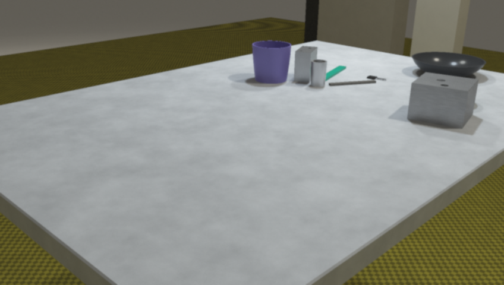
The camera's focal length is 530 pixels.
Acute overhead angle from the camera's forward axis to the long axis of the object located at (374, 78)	54°
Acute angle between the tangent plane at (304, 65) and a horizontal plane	90°
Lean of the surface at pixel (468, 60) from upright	37°
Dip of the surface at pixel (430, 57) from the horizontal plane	50°
